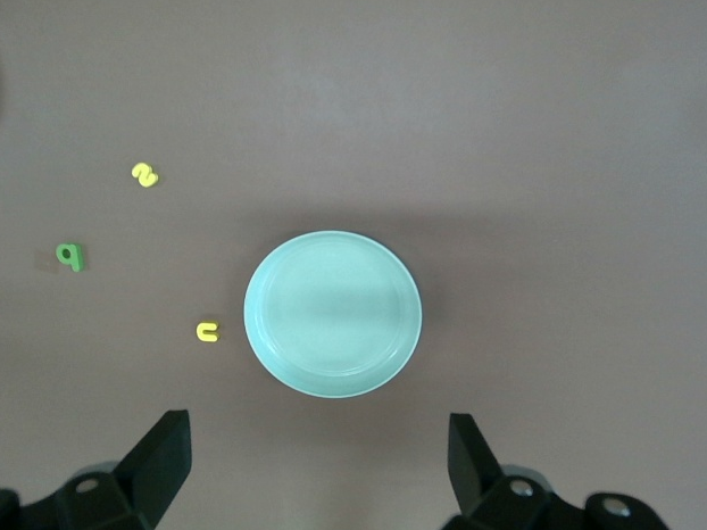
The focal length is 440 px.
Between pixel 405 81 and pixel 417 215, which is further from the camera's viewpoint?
pixel 417 215

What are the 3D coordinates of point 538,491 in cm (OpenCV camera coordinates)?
(4.3, 5.3, 10.2)

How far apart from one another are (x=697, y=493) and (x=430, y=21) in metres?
0.654

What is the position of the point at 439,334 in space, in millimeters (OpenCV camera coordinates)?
(101, 82, 516)

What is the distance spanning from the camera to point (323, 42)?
0.441 meters

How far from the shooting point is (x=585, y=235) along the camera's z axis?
482 mm

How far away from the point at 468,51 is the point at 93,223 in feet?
1.467

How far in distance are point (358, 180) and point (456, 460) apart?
369 millimetres

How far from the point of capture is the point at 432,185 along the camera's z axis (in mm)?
474

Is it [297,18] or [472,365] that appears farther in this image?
[472,365]

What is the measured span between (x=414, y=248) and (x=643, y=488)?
434mm

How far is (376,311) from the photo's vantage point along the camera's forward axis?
0.506 m

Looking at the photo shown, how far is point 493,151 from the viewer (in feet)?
1.518

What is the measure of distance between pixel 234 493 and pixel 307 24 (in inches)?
22.60

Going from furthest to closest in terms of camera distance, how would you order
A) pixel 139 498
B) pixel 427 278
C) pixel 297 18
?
1. pixel 427 278
2. pixel 297 18
3. pixel 139 498

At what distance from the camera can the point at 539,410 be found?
536 mm

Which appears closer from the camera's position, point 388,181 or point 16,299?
point 388,181

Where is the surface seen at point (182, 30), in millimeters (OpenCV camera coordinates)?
(-173, -238, 442)

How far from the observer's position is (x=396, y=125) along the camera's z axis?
0.459 metres

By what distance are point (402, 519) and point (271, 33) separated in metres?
0.608

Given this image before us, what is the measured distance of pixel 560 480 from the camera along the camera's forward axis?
1.833ft

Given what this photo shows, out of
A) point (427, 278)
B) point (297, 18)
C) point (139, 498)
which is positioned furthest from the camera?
point (427, 278)

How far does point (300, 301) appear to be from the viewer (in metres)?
0.508
